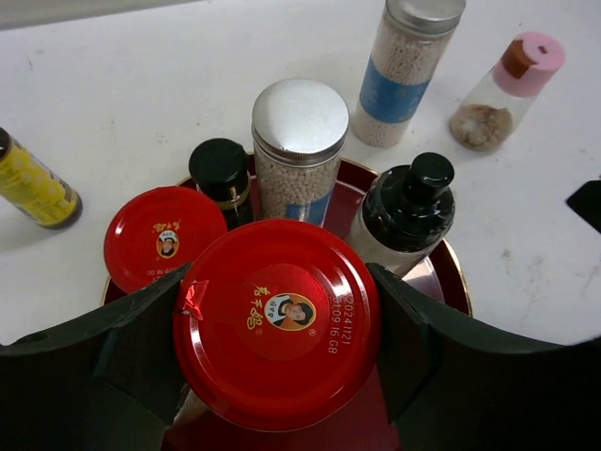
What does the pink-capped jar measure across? Approx. 5.0cm.
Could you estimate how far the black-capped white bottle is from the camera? Approx. 23.0cm.
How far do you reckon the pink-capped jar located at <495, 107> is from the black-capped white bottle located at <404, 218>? Approx. 20.4cm.
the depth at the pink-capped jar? Approx. 34.8cm.
